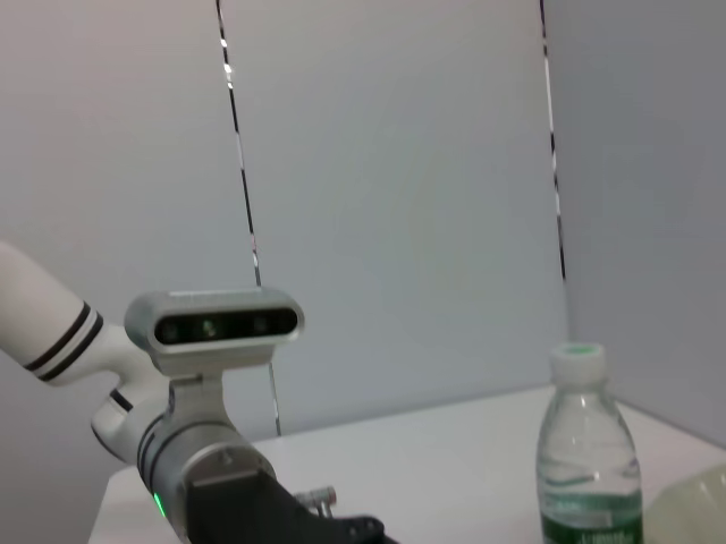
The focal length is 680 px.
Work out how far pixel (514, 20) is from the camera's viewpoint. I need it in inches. 34.3 in
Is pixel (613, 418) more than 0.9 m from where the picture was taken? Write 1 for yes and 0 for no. 0
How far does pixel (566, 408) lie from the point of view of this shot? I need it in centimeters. 40.2 cm
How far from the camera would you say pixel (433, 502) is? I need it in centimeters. 62.8 cm
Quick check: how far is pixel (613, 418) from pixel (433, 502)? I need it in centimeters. 27.5 cm
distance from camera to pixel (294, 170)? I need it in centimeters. 83.4 cm
